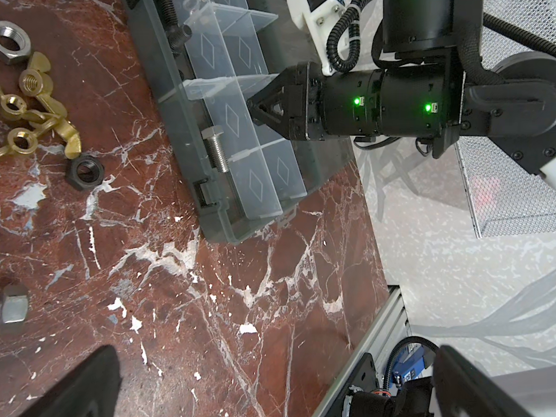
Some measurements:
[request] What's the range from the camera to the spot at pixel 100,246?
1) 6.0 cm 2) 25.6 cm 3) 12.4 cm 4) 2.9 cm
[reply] 2) 25.6 cm
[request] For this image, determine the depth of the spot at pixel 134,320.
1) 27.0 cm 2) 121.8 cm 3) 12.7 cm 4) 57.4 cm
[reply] 1) 27.0 cm
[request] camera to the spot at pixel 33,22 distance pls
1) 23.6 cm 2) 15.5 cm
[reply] 1) 23.6 cm
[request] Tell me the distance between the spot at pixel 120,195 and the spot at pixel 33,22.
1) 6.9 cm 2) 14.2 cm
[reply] 2) 14.2 cm
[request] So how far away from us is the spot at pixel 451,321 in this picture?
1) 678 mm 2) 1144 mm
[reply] 1) 678 mm
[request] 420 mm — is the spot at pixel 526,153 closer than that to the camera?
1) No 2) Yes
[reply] 2) Yes
